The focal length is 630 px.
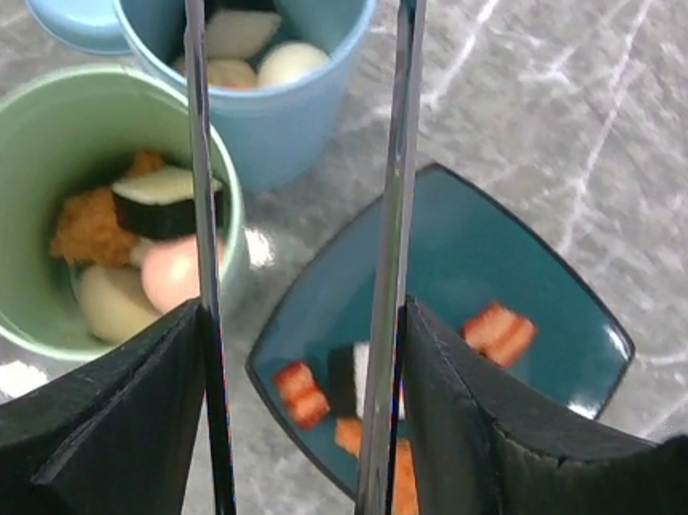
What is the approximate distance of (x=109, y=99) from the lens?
247 mm

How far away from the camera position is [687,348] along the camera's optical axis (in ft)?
1.343

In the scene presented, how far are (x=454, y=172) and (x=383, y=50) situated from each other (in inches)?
3.86

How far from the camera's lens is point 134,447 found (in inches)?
3.72

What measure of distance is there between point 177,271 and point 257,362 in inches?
3.22

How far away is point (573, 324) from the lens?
380 mm

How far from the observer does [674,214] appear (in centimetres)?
42.0

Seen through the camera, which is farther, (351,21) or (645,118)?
(645,118)

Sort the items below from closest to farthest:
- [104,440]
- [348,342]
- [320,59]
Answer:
[104,440], [320,59], [348,342]

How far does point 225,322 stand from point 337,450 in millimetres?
98

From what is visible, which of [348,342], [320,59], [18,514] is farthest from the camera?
[348,342]

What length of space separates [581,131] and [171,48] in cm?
26.7

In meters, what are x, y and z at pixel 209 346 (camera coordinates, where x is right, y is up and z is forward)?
(-0.032, -0.021, 0.147)

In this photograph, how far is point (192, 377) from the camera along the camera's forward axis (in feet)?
0.434

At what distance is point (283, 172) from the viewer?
361 mm

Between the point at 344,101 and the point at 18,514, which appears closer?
the point at 18,514

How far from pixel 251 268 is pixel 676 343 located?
275mm

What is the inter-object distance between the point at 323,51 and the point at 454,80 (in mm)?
107

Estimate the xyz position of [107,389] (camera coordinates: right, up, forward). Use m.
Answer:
(-0.034, -0.019, 0.090)

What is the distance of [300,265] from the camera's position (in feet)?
1.256

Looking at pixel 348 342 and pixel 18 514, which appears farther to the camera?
pixel 348 342

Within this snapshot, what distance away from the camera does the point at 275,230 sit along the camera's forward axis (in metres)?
0.383

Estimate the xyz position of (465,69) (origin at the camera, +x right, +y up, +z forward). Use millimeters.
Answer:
(80, 125, 413)
